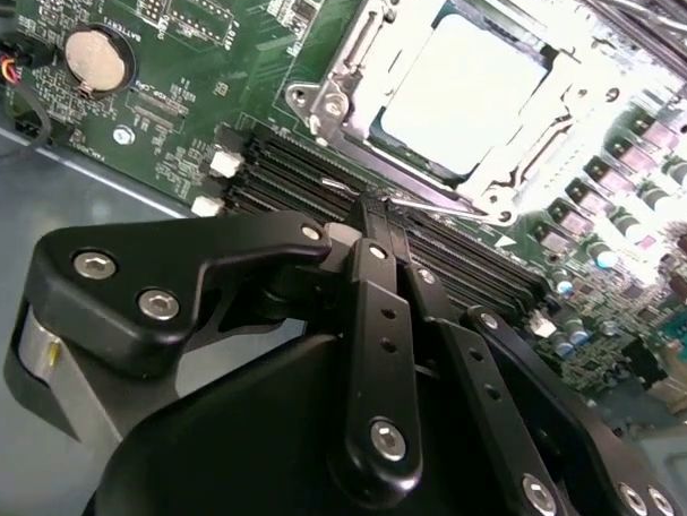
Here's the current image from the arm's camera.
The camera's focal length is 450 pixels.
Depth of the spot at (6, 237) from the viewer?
14.1 cm
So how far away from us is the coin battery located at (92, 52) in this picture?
14.8 cm
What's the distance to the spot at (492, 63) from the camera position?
14.3 cm
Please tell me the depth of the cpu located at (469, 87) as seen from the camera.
14.8 cm
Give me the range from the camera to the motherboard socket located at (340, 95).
15.3 cm
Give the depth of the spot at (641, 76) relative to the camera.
15.1 cm
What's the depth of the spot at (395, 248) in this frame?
13.2 cm
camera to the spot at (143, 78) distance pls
15.8 cm
